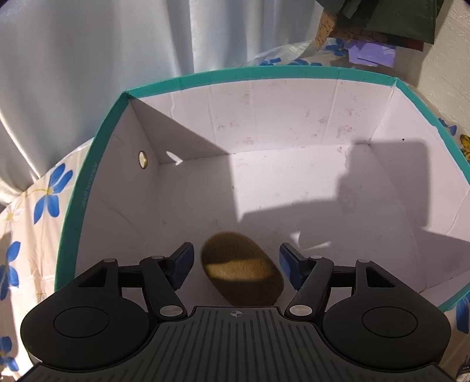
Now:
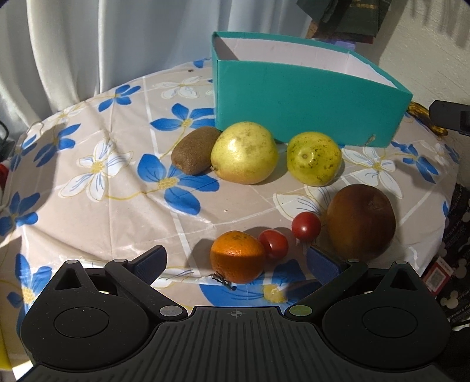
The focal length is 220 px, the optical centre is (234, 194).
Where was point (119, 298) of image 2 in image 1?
on the gripper
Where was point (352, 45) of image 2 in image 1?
[391, 52]
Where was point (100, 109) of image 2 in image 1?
[34, 218]
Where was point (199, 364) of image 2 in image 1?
on the gripper
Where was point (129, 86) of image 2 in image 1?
[65, 167]
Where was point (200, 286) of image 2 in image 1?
out of view
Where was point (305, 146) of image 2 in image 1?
out of view
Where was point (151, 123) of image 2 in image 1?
hidden
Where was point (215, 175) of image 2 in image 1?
out of view
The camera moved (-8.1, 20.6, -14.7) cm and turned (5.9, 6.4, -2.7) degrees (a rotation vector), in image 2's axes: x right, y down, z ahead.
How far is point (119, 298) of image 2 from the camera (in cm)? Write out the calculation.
In image 1: it moves with the camera, so can't triangulate
Depth by eye ≈ 6.1 cm
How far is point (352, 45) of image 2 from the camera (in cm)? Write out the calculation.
In image 1: (391, 52)
Lens distortion: too large to triangulate
Depth by eye ≈ 42.8 cm
